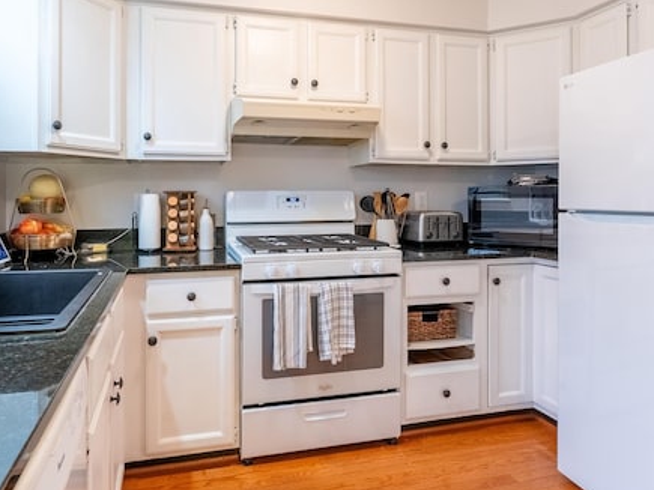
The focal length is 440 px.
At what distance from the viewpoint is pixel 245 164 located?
2501 mm

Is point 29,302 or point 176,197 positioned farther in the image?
point 176,197

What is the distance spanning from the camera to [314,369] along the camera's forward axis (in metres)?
2.01

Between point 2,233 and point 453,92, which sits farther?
point 453,92

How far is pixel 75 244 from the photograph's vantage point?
2.18 meters

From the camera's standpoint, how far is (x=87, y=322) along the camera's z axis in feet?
3.28

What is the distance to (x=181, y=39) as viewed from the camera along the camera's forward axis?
207 centimetres

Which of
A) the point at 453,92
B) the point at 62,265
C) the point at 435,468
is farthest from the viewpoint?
the point at 453,92

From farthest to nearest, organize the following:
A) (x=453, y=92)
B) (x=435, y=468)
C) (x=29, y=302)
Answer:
1. (x=453, y=92)
2. (x=435, y=468)
3. (x=29, y=302)

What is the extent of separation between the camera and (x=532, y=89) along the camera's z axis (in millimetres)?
2566

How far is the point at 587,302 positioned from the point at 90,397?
178cm

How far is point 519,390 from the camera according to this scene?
97.2 inches

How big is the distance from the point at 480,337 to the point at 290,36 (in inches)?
72.2

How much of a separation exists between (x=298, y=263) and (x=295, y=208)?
0.60 metres

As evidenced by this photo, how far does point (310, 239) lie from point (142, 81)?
1152mm

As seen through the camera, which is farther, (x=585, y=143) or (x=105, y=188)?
(x=105, y=188)

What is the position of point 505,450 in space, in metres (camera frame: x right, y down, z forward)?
(0.82, 0.95, 2.23)

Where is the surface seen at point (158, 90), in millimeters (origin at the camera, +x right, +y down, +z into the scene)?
(-833, -760, 2057)

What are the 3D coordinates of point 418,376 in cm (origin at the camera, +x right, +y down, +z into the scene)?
(44, 64, 227)

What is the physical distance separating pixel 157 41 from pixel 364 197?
1.45 m

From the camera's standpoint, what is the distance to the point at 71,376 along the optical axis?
0.75 metres

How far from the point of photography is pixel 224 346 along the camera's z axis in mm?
1911

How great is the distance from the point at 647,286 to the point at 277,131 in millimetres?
1599
